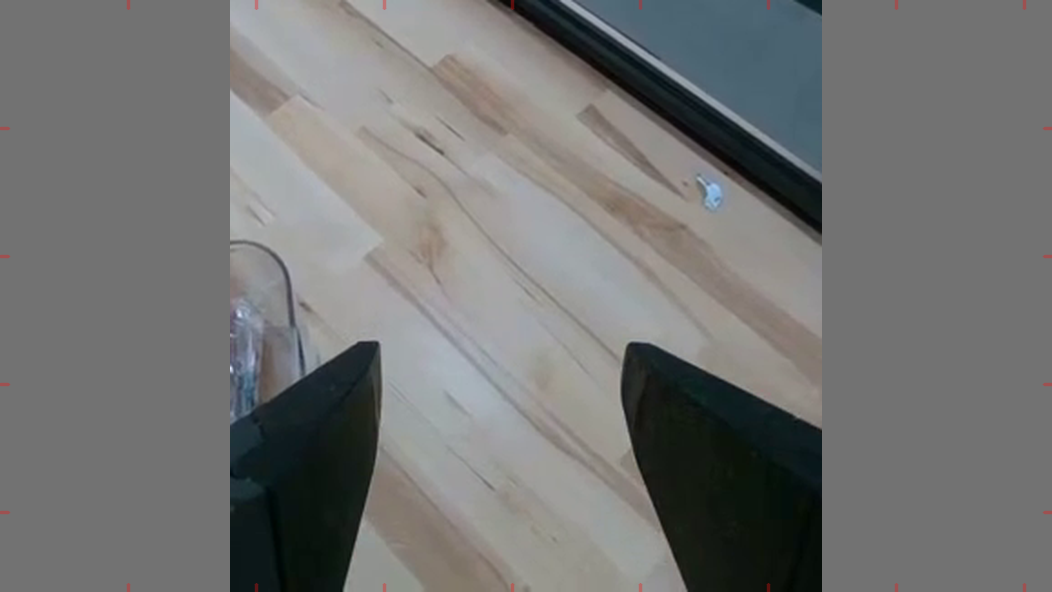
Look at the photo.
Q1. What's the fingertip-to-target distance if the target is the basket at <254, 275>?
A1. It's 342 millimeters.

